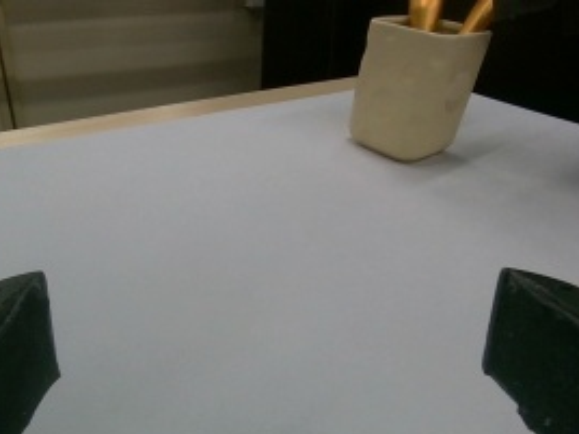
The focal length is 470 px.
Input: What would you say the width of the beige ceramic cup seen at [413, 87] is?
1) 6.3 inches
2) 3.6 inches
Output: 2
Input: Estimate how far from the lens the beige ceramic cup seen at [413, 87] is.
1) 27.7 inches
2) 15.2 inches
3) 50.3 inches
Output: 2
